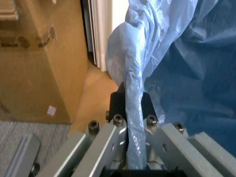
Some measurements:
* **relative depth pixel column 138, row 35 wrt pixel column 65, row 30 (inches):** -13.7
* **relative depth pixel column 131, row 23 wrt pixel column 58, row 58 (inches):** -11.8
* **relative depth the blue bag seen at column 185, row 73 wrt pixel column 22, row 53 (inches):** -6.3
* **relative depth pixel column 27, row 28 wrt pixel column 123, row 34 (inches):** 8.0
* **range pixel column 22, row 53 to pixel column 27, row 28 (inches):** 3.0
